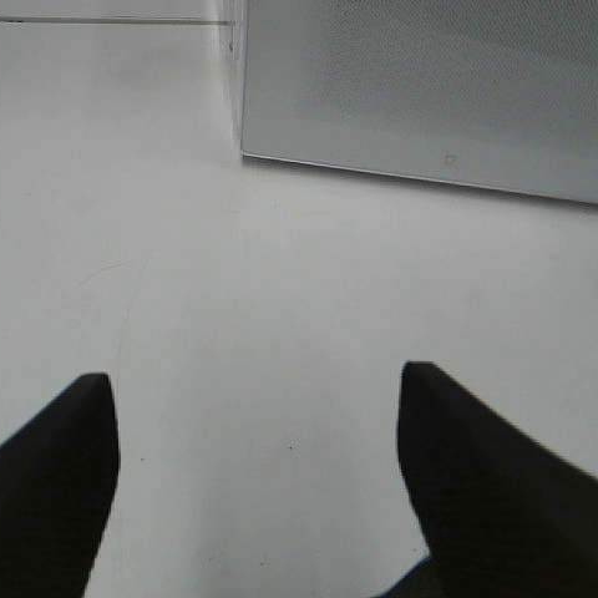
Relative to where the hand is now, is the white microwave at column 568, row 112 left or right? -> right
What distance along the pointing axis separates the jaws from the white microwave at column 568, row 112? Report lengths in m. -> 0.339
